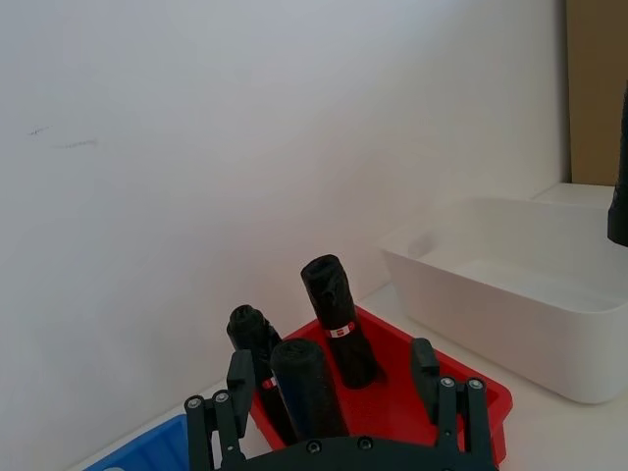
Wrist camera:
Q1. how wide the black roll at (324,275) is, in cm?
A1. 3.9 cm

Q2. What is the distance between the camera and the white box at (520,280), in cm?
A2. 54.8 cm

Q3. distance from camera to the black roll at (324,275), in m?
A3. 0.395 m

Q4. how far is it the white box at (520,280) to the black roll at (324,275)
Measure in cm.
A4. 32.3 cm

